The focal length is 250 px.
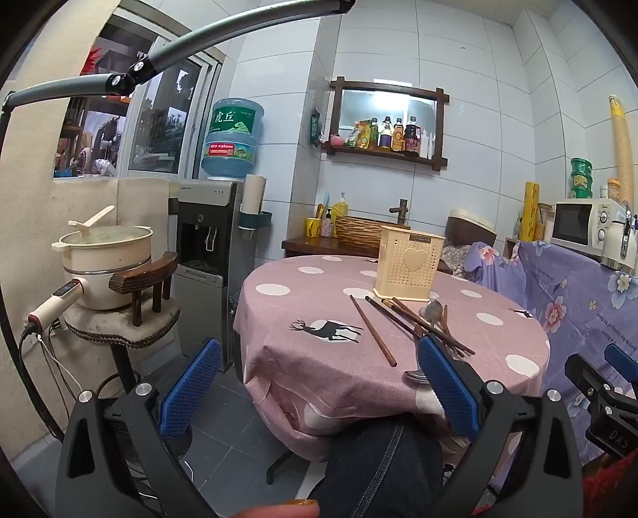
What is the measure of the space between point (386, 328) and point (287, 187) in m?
0.934

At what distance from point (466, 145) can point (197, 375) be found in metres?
1.666

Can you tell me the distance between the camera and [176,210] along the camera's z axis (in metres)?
0.990

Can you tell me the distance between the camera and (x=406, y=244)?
0.491m

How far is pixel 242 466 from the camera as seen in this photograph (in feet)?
2.007

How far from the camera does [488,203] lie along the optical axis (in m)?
1.219

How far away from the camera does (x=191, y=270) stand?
1027 mm

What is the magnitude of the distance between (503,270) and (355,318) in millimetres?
872

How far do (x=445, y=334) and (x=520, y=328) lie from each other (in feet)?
0.897

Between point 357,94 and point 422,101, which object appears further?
point 357,94

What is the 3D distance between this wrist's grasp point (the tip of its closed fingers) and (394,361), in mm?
195

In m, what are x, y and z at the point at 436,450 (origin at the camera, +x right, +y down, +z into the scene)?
(0.152, 0.239, 0.225)

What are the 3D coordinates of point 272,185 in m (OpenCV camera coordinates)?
(-0.234, -0.407, 1.149)

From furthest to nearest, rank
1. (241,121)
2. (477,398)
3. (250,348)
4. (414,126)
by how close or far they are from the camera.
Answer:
(414,126) > (241,121) > (250,348) > (477,398)

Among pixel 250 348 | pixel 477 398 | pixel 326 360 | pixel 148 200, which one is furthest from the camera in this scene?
pixel 148 200

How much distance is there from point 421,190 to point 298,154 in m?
0.756

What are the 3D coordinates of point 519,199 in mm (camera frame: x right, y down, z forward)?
(1299, -442, 1142)

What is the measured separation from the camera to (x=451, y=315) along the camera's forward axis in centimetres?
45.7

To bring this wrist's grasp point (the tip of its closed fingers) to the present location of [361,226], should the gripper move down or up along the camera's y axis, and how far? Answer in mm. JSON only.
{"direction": "up", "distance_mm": 213}

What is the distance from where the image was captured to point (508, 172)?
3.708ft

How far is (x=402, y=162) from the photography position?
1322 mm

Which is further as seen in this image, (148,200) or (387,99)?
(387,99)

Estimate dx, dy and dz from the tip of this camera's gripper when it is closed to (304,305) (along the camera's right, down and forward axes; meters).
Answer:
(-0.026, 0.035, 0.306)

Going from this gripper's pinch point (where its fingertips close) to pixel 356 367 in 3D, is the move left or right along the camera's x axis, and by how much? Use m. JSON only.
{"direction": "right", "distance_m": 0.044}

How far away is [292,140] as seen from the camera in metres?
1.077

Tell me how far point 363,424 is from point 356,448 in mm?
47

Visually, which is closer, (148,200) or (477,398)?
(477,398)
